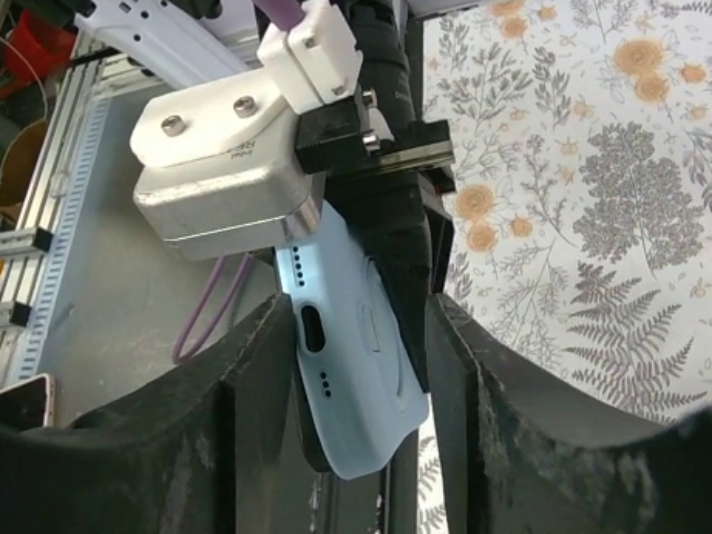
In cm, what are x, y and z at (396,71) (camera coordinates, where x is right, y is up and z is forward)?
(1.5, 7.4, 22.6)

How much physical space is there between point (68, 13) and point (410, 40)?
0.406m

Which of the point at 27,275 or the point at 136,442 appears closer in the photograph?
the point at 136,442

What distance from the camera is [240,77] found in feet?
0.517

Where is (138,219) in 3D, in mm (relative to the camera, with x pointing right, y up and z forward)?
(-283, 62, 786)

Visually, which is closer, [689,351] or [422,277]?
[422,277]

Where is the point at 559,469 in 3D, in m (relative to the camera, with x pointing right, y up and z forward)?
(0.016, -0.016, 0.047)

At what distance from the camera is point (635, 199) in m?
0.542

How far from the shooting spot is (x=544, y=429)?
0.068 meters

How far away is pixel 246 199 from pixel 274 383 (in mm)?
46

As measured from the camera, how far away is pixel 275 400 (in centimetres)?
11.9

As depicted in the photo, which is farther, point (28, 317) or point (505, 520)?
point (28, 317)

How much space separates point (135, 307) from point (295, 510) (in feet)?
1.052

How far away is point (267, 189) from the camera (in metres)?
0.139

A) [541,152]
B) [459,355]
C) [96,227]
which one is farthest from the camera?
[96,227]

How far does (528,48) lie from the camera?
0.646 metres

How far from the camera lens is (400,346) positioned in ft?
0.765

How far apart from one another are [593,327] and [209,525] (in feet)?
1.632

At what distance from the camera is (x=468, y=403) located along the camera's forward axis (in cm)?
8.6

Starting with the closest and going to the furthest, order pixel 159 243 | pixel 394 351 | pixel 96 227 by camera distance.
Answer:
1. pixel 394 351
2. pixel 159 243
3. pixel 96 227

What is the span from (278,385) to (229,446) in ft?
0.138

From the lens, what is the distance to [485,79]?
654 millimetres

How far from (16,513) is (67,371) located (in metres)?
0.778
